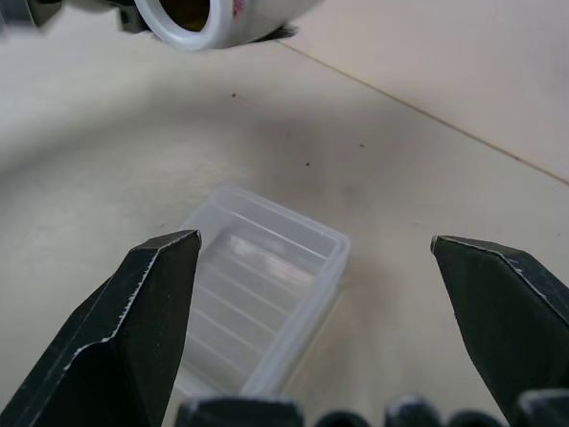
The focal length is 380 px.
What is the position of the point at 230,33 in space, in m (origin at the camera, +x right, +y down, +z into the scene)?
(-0.022, -0.073, 0.152)

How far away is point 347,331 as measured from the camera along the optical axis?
206mm

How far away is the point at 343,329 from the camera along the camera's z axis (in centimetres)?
20.7

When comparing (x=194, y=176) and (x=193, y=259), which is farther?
(x=194, y=176)

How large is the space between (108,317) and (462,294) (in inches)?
2.99

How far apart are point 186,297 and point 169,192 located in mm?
208

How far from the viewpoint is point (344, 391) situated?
0.189m

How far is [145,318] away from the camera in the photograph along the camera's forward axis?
0.066 m

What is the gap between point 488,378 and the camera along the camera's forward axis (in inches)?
3.13

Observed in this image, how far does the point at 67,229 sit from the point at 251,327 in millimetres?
162

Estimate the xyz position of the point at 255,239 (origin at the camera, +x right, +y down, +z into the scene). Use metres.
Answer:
(-0.019, 0.017, 0.249)

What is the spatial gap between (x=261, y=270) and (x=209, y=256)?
0.122ft

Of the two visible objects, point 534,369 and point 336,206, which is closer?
point 534,369

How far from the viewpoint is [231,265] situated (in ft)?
0.793

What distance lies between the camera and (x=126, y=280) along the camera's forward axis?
0.067 m

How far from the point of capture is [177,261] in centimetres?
8.5

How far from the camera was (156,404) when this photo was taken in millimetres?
69

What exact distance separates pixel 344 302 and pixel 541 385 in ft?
0.504

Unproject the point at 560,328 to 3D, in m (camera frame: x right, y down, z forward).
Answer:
(0.045, 0.019, 0.061)

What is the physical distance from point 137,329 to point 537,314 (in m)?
0.069

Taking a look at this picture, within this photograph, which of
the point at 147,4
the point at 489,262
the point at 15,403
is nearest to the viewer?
the point at 15,403

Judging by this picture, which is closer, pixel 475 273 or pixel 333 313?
pixel 475 273

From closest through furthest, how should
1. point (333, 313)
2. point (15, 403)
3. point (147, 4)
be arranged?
point (15, 403) → point (147, 4) → point (333, 313)
